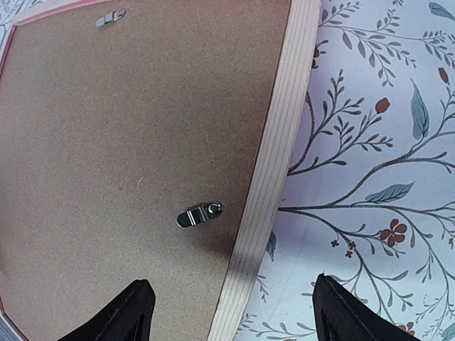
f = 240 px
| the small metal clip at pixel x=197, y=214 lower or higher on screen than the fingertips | higher |
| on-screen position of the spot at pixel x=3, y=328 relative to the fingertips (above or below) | below |
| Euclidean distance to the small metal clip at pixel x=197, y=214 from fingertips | 44 mm |
